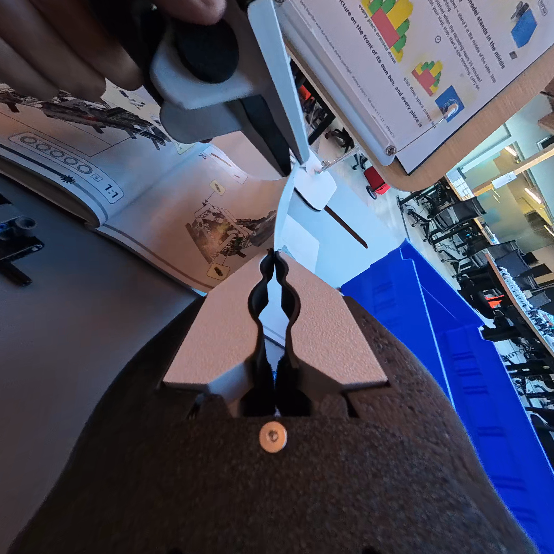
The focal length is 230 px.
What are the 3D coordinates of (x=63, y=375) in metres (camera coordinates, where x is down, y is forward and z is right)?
(0.050, 0.118, -0.109)

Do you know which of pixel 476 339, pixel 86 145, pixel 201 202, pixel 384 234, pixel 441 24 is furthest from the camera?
pixel 384 234

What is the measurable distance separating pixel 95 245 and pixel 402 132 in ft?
1.111

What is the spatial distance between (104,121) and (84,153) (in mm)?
44

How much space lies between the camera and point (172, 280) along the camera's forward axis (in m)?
0.177

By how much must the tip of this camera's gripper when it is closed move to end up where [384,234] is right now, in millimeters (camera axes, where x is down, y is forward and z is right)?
(-88, 413, 262)

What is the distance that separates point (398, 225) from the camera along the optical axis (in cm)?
366.2

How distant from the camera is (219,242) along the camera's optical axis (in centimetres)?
21.2

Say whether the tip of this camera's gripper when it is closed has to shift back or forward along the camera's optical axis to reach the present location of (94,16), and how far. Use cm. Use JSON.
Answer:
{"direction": "back", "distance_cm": 5.7}

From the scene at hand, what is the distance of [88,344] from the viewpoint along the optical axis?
0.130m

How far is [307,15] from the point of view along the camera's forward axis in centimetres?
24.4

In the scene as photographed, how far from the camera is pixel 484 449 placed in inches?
10.59

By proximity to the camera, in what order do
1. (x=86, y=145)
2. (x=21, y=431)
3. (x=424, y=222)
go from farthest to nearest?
(x=424, y=222)
(x=86, y=145)
(x=21, y=431)

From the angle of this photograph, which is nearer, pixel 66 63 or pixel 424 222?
pixel 66 63

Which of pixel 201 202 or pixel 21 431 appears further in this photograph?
pixel 201 202

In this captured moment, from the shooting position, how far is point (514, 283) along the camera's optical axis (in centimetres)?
247.1

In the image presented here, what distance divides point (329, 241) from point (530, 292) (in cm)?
478.2

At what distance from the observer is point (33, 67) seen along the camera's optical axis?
0.102m

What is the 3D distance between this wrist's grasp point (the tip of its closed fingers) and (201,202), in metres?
0.114

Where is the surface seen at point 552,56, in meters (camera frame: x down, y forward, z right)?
(-0.250, 0.264, 0.313)

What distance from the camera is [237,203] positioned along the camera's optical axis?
0.252m

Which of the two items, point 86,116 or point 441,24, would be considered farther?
point 441,24

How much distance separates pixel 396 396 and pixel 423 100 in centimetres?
35.1

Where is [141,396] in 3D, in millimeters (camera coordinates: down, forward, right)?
(31, 61, -35)

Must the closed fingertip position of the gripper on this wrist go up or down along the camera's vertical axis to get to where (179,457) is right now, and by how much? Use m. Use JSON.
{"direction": "down", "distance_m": 0.051}

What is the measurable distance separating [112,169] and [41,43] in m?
0.067

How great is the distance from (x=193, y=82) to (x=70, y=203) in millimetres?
108
